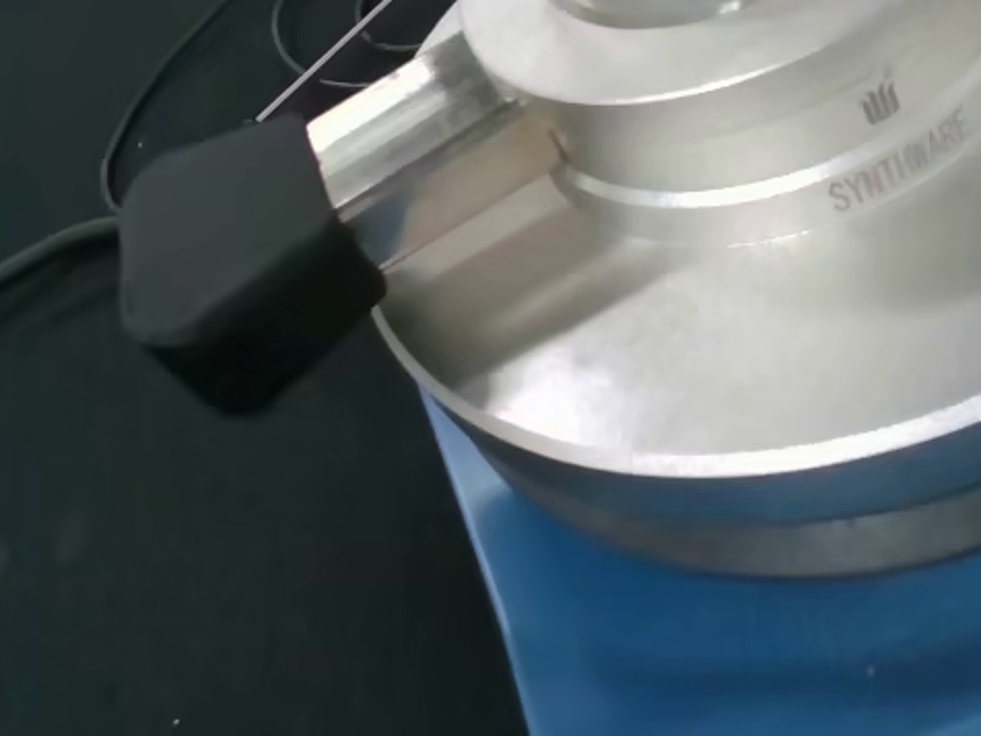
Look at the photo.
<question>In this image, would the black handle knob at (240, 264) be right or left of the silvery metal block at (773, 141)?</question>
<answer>left</answer>
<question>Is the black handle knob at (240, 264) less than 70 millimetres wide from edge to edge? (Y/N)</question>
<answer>Y</answer>
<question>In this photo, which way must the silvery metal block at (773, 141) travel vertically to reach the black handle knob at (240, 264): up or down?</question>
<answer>down</answer>
